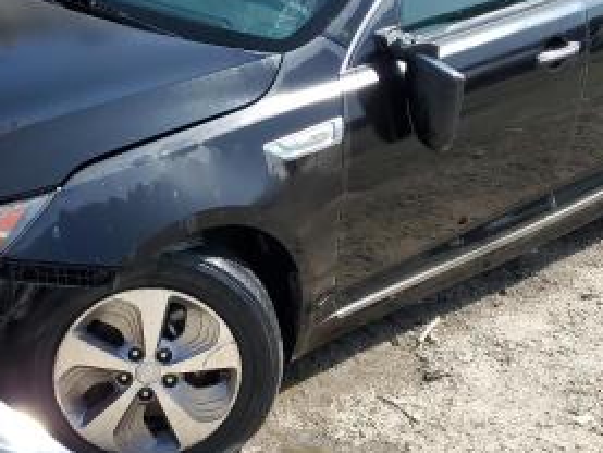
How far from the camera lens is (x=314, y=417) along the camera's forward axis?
350cm

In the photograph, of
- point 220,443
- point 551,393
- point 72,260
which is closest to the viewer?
point 72,260

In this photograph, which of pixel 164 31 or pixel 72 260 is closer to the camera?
pixel 72 260

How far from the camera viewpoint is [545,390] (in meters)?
3.78

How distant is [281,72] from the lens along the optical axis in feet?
10.1

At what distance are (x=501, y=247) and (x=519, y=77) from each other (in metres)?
0.61

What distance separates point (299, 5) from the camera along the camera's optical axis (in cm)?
329

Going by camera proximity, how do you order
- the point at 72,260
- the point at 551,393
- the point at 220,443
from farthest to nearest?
the point at 551,393, the point at 220,443, the point at 72,260

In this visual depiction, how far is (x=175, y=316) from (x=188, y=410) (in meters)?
0.27

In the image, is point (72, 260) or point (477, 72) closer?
point (72, 260)

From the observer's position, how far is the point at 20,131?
105 inches

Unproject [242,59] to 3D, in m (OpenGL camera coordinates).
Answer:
(-0.16, 0.45, -3.07)

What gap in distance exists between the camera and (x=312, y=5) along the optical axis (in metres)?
3.28

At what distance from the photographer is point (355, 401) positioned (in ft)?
11.8

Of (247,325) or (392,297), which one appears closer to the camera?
(247,325)

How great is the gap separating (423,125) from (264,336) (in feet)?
2.54

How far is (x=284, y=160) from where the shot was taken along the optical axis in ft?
9.94

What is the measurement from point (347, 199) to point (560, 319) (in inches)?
53.6

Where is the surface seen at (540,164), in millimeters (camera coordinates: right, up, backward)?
(817, 214, -4001)

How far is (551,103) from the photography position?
392cm

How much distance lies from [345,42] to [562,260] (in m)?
1.92

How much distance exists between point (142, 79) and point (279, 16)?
541 mm

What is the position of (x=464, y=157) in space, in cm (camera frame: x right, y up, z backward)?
(51, 21, -362)
